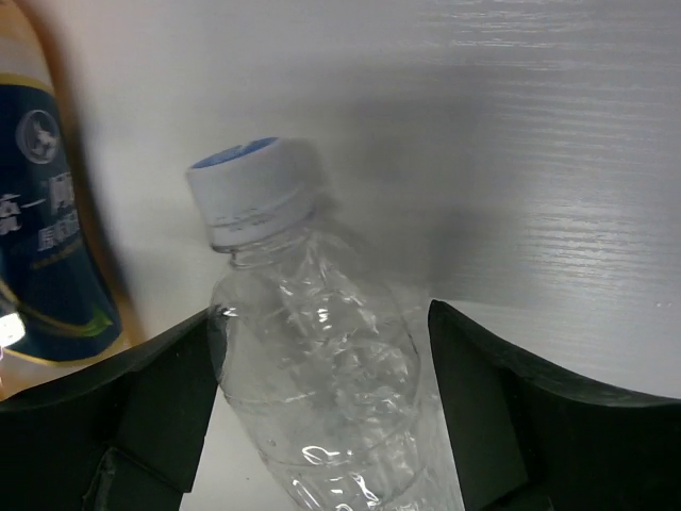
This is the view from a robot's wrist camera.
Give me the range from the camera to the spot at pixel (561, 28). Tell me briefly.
From where the picture was taken, the spot at pixel (561, 28) is about 113 millimeters away.
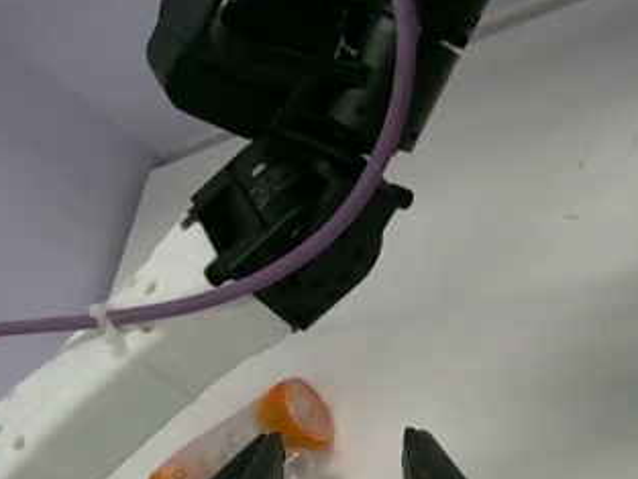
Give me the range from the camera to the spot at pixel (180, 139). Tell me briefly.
From where the picture was taken, the spot at pixel (180, 139) is about 1153 millimeters away.
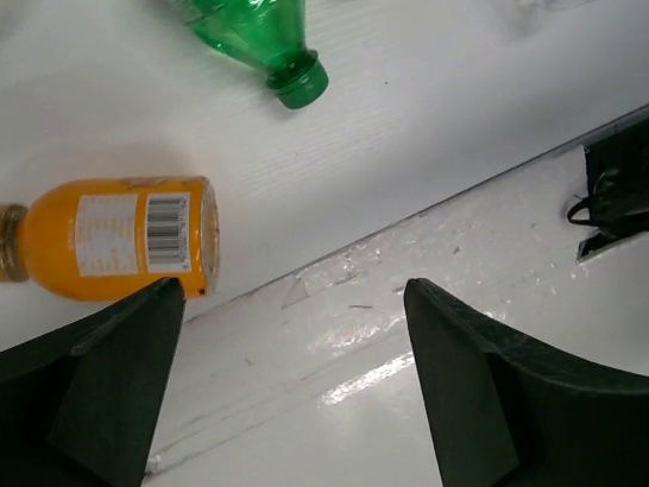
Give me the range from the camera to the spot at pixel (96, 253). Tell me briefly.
From where the picture was taken, the spot at pixel (96, 253) is about 208 millimeters away.
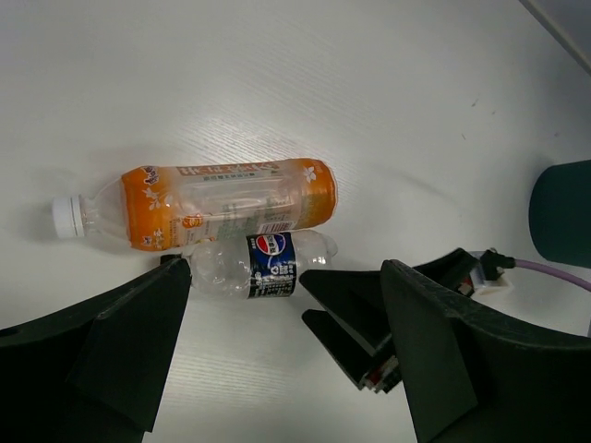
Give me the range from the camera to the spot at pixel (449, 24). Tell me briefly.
From where the picture was taken, the spot at pixel (449, 24) is about 472 millimeters away.
